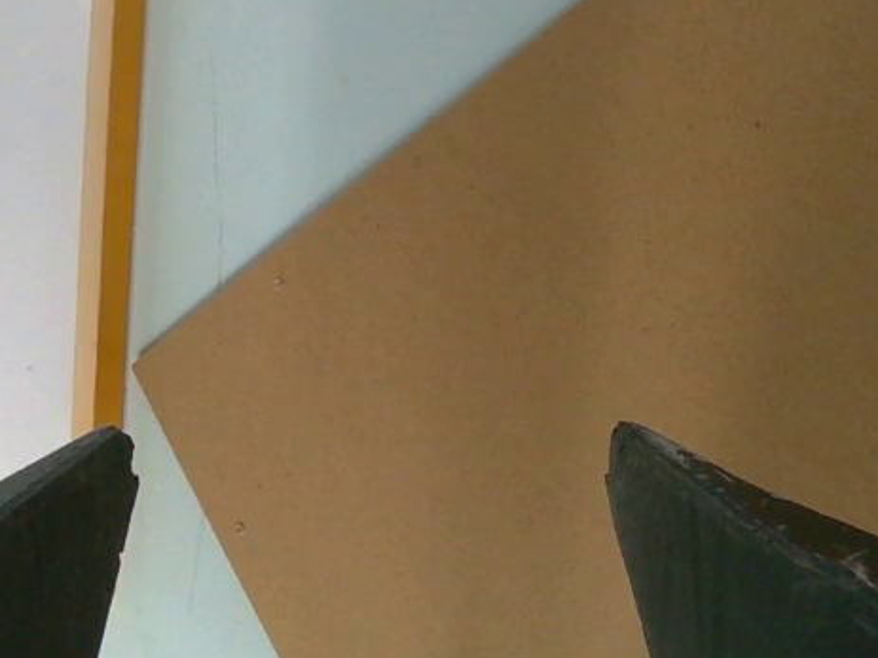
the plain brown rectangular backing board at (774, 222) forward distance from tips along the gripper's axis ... 12 centimeters
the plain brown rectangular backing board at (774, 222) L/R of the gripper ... right
